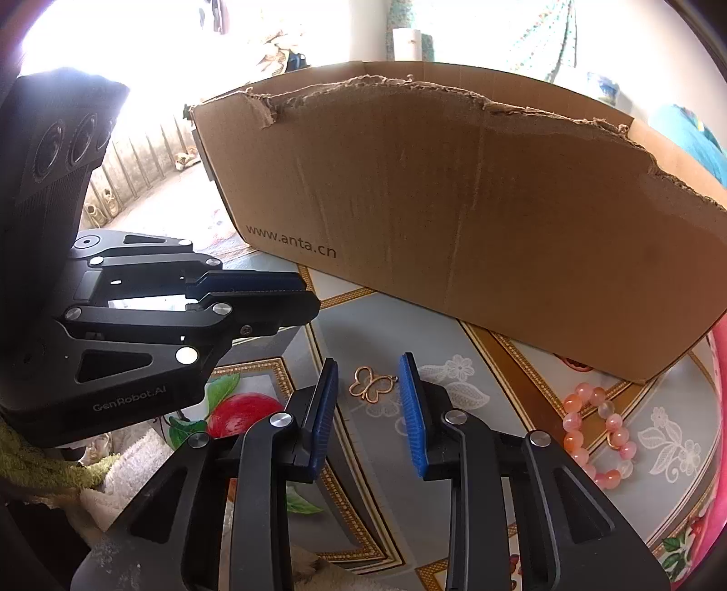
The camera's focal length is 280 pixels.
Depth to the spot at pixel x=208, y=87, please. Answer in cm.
156.6 cm
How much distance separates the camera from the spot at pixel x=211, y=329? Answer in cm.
8.7 cm
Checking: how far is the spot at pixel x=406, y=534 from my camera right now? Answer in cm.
8.4 cm
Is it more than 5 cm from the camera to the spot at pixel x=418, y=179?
yes
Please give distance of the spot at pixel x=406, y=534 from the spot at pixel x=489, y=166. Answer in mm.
145 mm
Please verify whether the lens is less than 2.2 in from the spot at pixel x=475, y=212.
no
